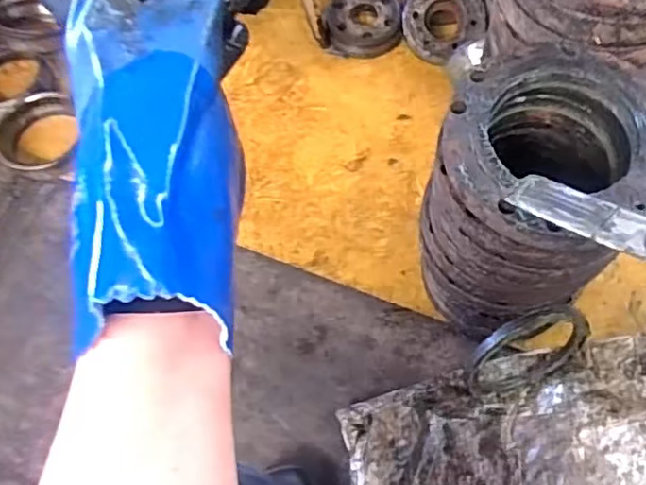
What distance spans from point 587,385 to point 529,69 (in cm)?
39.6

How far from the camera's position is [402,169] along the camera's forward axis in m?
0.908

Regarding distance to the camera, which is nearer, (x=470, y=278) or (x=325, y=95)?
(x=470, y=278)

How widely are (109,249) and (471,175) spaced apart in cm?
35.7

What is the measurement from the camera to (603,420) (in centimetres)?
72.6

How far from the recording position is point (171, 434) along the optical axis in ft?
0.869

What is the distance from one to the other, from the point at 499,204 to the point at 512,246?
4.6 centimetres

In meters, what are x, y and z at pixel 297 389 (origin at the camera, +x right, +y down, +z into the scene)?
(-0.031, 0.185, 0.808)

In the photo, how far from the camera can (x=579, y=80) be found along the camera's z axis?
552 mm

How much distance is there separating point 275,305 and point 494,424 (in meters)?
0.317

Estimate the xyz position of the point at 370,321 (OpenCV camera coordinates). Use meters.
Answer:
(0.065, 0.104, 0.833)

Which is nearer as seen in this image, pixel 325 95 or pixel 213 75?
pixel 213 75

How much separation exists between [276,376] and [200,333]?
55.1 centimetres

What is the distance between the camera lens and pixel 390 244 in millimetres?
867

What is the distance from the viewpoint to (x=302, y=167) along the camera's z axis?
919mm

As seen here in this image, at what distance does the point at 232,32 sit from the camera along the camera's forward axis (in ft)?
1.220

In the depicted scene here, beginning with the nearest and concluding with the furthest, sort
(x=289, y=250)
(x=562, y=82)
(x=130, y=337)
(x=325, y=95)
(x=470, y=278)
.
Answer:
1. (x=130, y=337)
2. (x=562, y=82)
3. (x=470, y=278)
4. (x=289, y=250)
5. (x=325, y=95)

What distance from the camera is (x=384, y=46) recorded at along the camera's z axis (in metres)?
0.987

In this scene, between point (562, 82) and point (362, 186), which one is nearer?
point (562, 82)

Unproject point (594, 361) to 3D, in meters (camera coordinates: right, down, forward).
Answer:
(0.331, 0.145, 0.745)

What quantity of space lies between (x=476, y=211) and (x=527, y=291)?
0.136m

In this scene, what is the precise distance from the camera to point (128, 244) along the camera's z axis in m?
0.229

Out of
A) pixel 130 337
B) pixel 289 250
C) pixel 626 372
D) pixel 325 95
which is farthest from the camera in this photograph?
pixel 325 95
